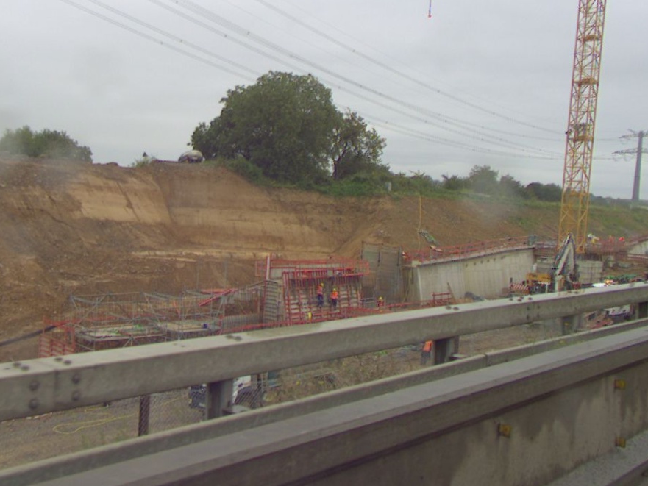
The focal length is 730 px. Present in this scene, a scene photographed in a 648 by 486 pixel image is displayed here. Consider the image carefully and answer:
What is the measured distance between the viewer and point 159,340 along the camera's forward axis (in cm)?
5137

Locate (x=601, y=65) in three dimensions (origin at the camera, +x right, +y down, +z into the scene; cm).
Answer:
(2416, -1541, 7208)

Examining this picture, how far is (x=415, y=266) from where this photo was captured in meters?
72.5

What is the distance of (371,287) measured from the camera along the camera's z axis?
7513 centimetres

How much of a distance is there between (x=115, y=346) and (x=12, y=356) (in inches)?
314

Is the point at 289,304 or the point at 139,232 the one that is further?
the point at 139,232

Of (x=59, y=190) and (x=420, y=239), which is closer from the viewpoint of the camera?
(x=59, y=190)

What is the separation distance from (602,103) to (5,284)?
5459 cm

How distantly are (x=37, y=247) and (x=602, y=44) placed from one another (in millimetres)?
53407

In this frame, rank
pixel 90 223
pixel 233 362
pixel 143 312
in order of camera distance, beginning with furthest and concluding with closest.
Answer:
pixel 90 223, pixel 143 312, pixel 233 362

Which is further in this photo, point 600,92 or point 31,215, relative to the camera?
point 600,92

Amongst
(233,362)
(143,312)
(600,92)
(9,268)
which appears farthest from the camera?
(600,92)

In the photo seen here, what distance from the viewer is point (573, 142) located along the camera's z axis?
72403 mm

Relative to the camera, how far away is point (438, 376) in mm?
43901

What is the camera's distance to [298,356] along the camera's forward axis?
35327 mm

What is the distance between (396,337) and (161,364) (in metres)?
17.9

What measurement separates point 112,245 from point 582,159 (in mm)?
43969

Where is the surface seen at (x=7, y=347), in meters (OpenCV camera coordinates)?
(-19.55, 6.37, 42.86)

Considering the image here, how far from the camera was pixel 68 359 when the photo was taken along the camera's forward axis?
39.4 m

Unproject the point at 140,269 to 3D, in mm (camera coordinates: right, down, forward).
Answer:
(-16242, 2329, 63243)

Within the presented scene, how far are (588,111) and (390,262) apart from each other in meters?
22.0

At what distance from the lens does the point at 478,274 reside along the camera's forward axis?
269 feet

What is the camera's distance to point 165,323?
44.9 m
